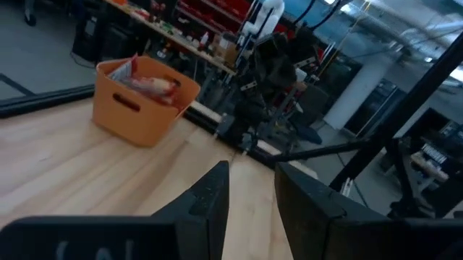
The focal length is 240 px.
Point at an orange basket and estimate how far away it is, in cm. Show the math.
Pixel: (132, 115)
Endpoints: (97, 77), (177, 118)
Size in the image = √((177 - 97)² + (118 - 77)²) = 90 px
Real size ≈ 17.1 cm
Distance from the camera = focal length × real size / size in the image = 240 × 17.1 / 90 = 45.6 cm
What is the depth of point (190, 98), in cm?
68.2
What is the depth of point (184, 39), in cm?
294.2
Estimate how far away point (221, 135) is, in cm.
74.3
